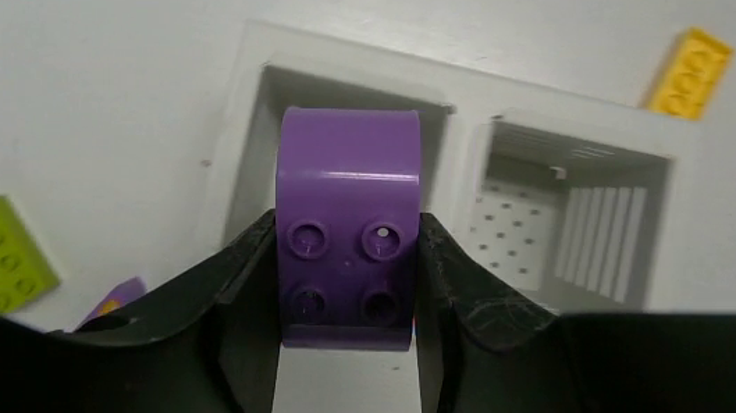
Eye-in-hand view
- From the camera's point of view, does the yellow lego at [692, 77] need to move closer or farther to get to the purple lego at [348, 164]?
A) farther
B) closer
- B
- Does the purple lego at [348, 164] measure wider than 1.8 cm?
A) No
B) Yes
- B
- Is the yellow lego at [692, 77] on the right-hand or left-hand side of the purple lego at [348, 164] in this picture?
A) right
B) left
- A
